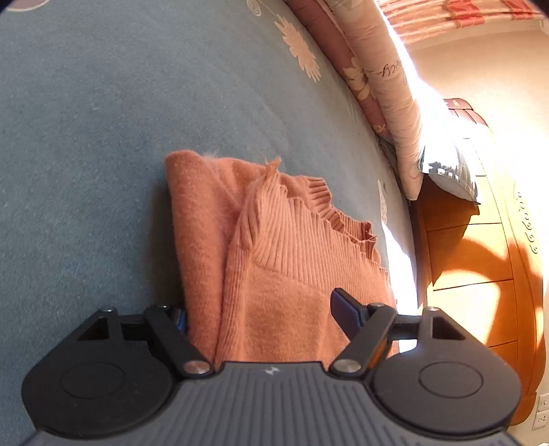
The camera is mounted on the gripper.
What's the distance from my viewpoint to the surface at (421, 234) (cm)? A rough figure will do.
The surface at (421, 234) is at a depth of 96 centimetres.
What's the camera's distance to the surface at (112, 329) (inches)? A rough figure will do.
The range from the camera to the surface at (112, 329) is 3 inches.
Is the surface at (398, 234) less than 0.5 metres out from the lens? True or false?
False.
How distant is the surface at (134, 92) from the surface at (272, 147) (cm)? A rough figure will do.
Going straight from the surface at (272, 147) to the surface at (134, 92) covers 14 centimetres.
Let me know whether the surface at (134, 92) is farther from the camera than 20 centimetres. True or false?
False.
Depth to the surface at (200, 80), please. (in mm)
The surface at (200, 80) lies at roughly 170 millimetres from the camera.
